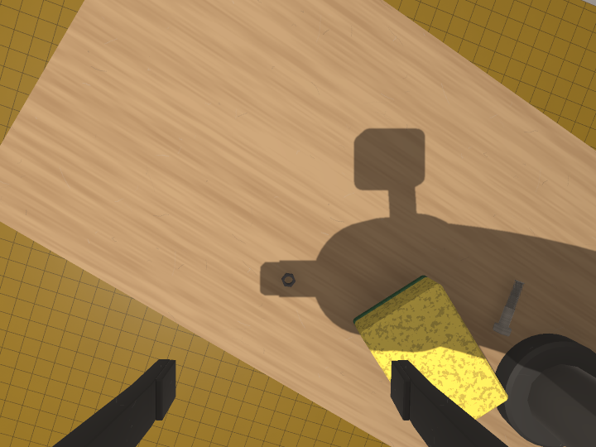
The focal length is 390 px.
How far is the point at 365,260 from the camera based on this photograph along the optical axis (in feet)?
1.03

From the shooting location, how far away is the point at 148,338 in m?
0.31

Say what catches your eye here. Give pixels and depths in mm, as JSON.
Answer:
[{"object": "sponge", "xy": [431, 344], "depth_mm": 290}, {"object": "nut", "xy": [288, 284], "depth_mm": 309}, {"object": "bolt", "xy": [508, 310], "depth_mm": 316}]

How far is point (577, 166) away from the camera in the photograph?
317 millimetres

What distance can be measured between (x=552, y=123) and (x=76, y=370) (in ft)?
1.40

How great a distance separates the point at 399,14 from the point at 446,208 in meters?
0.15

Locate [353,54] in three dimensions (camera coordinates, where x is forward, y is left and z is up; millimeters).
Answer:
(299, -43, 129)

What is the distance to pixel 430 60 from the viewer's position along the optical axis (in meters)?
0.30

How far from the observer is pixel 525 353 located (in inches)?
12.37

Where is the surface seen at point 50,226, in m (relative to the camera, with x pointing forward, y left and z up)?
(0.299, 0.188, -0.002)

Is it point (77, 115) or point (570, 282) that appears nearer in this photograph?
point (77, 115)

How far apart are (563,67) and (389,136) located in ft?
0.49

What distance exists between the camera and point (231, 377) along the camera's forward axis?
0.32m

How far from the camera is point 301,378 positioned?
32.1 cm

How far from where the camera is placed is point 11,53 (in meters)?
0.29

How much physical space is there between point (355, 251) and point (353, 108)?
11.1 centimetres

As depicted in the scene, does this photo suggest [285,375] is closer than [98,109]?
No
